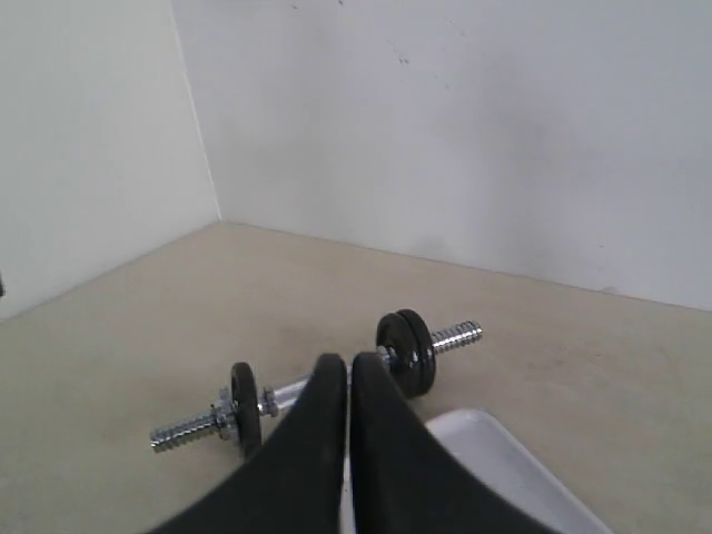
Using depth, how far is point <226, 250> from point <298, 348>?

16.6 in.

Tell me the distance from the camera to point <298, 348>.

28.4 in.

I'm checking: point <416, 234> further than 30 in from the camera?

Yes.

Say the depth of point <696, 141>.

23.4 in.

Estimate the distance between the camera and point <226, 250>.

42.5 in.

Give me the depth of point <330, 19>.

33.0 in.

